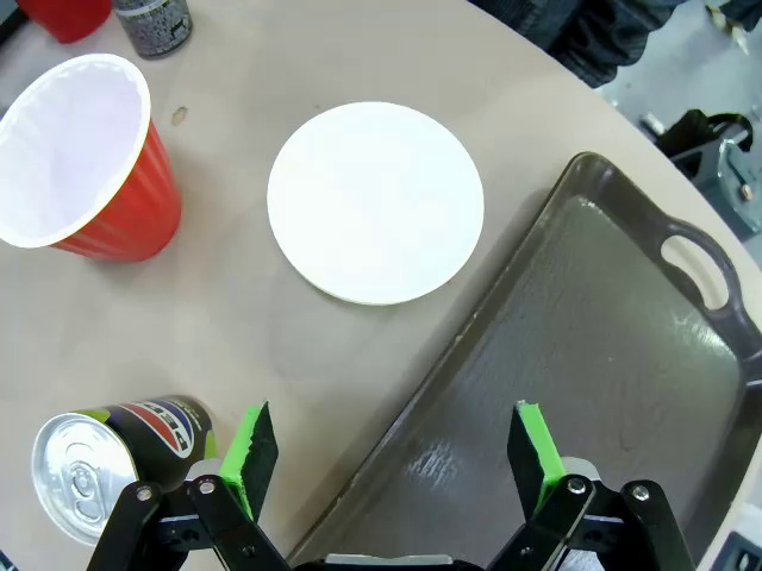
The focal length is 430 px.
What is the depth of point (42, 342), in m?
0.22
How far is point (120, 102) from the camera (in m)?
0.15
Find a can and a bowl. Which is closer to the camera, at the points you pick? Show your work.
Can: pixel (113, 465), depth ≈ 12.0 cm
Bowl: pixel (375, 200), depth ≈ 21.7 cm
Comparison: 12.0 < 21.7
Closer: can
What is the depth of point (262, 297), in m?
0.25
